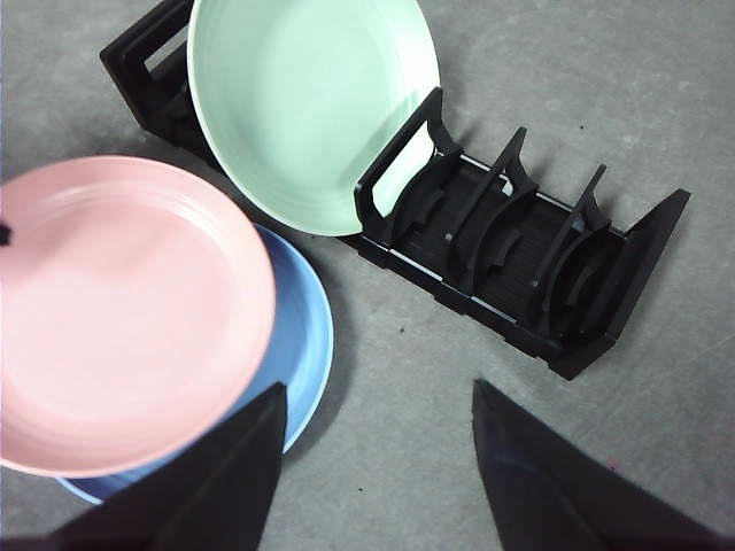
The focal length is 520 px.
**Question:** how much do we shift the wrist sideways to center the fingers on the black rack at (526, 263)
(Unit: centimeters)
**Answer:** 11.0cm to the right

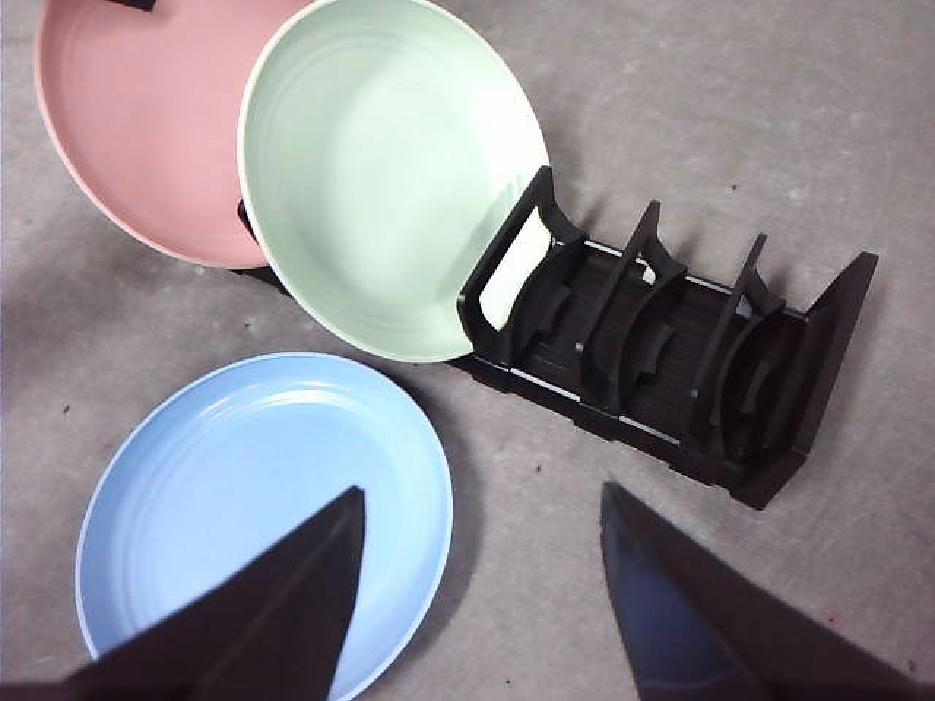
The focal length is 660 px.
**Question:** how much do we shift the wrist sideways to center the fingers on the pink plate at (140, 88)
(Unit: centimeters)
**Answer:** 20.1cm to the left

